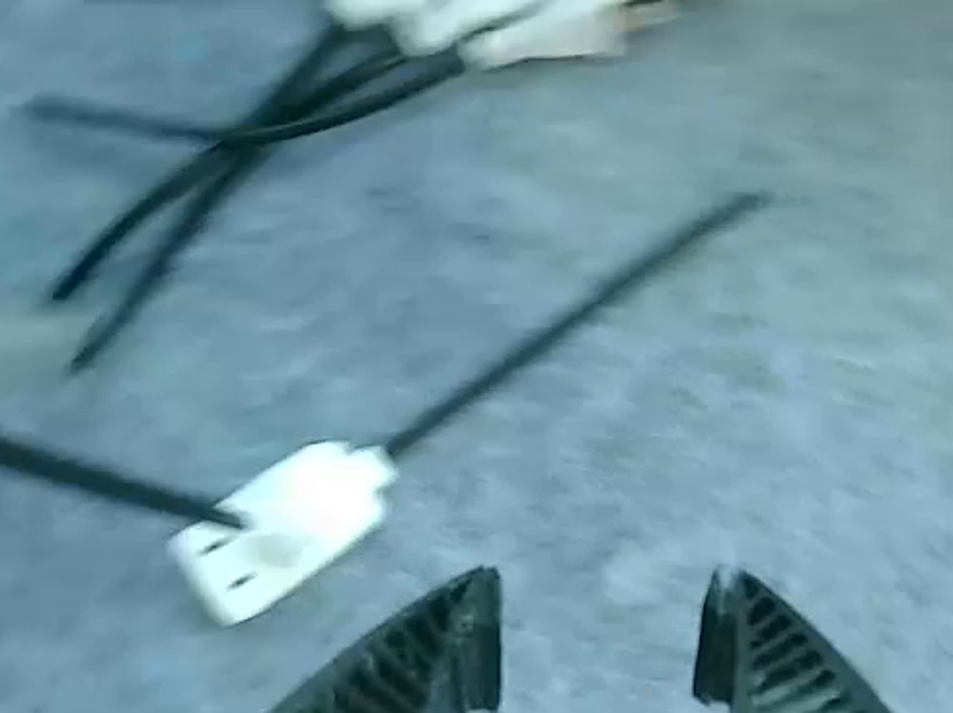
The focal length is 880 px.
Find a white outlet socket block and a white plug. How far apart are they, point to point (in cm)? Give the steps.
White outlet socket block: pixel (314, 503), depth: about 24.4 cm
White plug: pixel (579, 22), depth: about 24.0 cm
Offset in the image plane: about 15.1 cm
Depth offset = 24.4 - 24.0 = 0.4 cm
Distance = sqrt(offset in the image plane^2 + depth offset^2) = sqrt(15.1^2 + 0.4^2) = 15.1 cm
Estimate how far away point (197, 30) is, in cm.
25.3
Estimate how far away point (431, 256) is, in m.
0.256
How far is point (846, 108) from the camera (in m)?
0.260
